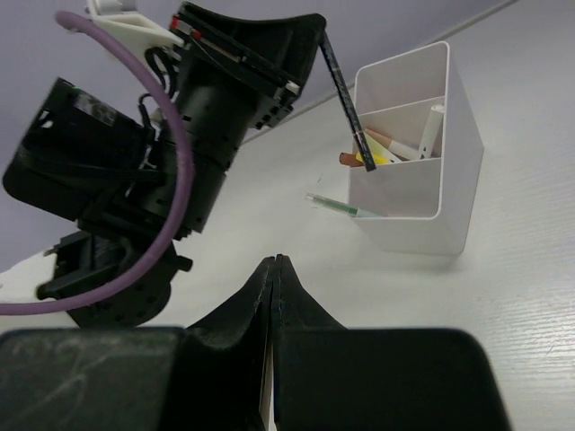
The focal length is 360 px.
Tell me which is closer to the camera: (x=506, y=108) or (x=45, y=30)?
(x=506, y=108)

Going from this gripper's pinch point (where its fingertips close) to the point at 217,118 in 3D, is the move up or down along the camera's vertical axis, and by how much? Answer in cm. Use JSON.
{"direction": "up", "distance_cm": 8.7}

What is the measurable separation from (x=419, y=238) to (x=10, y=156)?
888 mm

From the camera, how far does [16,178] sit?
19.7 centimetres

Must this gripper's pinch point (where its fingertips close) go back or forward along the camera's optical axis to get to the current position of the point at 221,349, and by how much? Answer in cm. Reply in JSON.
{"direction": "back", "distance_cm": 10.8}

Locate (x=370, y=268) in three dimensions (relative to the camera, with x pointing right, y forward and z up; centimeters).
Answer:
(9.0, 39.2, -5.6)

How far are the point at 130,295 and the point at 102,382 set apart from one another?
0.746ft

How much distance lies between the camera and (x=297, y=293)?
101 mm

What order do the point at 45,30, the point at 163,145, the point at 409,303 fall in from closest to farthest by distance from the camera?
the point at 163,145 < the point at 409,303 < the point at 45,30

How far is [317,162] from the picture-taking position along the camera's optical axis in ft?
1.82

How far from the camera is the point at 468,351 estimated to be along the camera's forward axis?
32 millimetres

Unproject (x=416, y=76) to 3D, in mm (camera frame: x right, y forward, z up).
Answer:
(124, 343, 138)

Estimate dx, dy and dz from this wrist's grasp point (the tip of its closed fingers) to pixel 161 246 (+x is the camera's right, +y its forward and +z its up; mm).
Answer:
(-71, 62, 2)

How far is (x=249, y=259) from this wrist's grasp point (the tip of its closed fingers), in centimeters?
38.7

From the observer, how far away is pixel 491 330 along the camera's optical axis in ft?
0.94

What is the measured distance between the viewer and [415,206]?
0.36 meters

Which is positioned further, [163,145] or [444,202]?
[444,202]

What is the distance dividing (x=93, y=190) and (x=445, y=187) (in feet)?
0.85

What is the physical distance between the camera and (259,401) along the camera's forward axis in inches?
2.51

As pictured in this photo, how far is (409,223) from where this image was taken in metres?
0.31

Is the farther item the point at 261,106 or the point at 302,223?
the point at 302,223

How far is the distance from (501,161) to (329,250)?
0.21 meters

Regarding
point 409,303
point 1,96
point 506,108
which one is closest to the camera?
point 409,303

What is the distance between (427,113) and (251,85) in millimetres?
171

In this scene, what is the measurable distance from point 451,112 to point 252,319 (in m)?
0.29

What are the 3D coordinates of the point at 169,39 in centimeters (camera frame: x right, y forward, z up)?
(-7.8, 22.9, 11.6)

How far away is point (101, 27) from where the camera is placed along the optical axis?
0.709 ft
